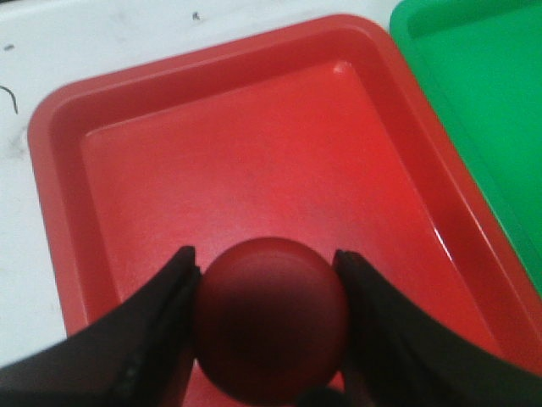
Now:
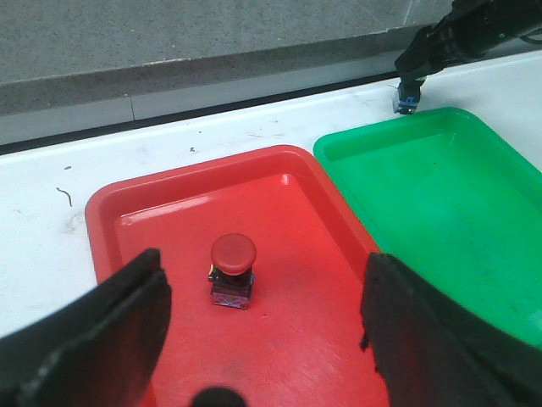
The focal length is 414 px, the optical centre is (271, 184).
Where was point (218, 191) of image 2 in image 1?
[237, 90]
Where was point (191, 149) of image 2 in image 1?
[195, 16]
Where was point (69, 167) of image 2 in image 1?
[10, 46]
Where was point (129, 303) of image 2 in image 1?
on the gripper
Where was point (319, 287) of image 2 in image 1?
[387, 256]
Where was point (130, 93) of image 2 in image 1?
out of view
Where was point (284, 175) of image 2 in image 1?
[339, 64]
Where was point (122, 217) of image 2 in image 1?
[90, 135]
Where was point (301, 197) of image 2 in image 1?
[364, 103]
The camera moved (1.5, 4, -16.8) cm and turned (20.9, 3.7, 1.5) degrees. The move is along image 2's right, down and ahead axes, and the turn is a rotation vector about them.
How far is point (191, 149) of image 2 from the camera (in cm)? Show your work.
Match in image 1: (195, 16)
Lens distortion: small
Corrected for the turn = (195, 16) rotated by (-20.9, -3.7, -1.5) degrees = (171, 177)
Shift in y = 177 − 149 = 28 px
Pixels from centre = 177 − 184 = -7 px
Depth = (focal length × move down − pixels from centre × move ahead) / shift = (414 × 4 − (-7) × (-16.8)) / 28 = (1656 − 117.6) / 28 = 1538.4 / 28 = 54.9 cm
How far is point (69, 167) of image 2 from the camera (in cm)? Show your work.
Match in image 1: (10, 46)
Lens distortion: small
Corrected for the turn = (10, 46) rotated by (-20.9, -3.7, -1.5) degrees = (-16, 206)
Shift in x = -16 − 69 = -85 px
Pixels from centre = -16 − 271 = -287 px
Depth = (focal length × move right − pixels from centre × move ahead) / shift = (414 × 1.5 − (-287) × (-16.8)) / (-85) = (621 − 4821.6) / (-85) = -4200.6 / (-85) = 49.4 cm
